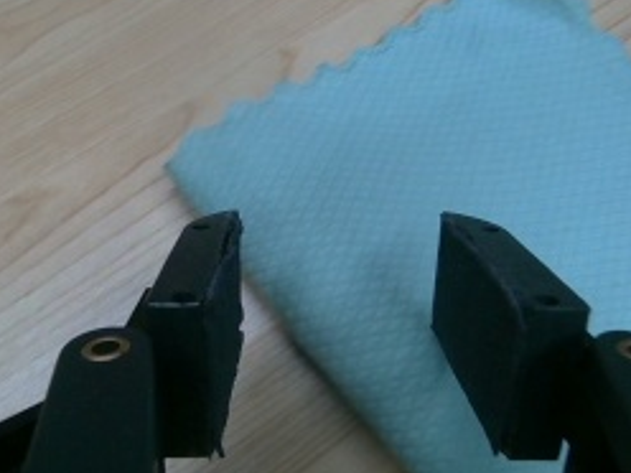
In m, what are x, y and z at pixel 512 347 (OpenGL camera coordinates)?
(0.026, -0.014, -0.074)

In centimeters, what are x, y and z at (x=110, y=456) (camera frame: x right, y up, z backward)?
(-1.9, -2.1, -5.1)

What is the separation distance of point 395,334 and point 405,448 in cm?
2.4

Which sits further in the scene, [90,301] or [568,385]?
[90,301]

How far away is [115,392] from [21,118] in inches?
4.72

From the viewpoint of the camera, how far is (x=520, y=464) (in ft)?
0.312

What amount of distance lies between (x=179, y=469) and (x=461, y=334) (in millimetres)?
65

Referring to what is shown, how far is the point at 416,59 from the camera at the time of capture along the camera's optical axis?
161 millimetres

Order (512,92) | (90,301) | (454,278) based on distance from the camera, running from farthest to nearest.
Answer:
1. (512,92)
2. (90,301)
3. (454,278)

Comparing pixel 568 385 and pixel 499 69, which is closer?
pixel 568 385

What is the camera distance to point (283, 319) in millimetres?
127

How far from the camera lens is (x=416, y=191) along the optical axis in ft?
0.467

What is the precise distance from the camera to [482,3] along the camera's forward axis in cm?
17.0

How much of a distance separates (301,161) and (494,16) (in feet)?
0.257

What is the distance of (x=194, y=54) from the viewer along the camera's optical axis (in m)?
0.161

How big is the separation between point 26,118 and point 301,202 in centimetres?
8.2

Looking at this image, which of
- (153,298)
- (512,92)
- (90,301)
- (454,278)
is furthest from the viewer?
(512,92)

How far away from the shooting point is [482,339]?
0.083m

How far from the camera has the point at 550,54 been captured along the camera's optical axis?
16.2 centimetres

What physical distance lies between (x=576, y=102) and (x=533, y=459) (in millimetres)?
111

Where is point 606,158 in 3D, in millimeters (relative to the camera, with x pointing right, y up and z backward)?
(76, 20, -147)

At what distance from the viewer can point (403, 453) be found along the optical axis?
113 mm

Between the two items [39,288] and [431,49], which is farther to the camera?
[431,49]
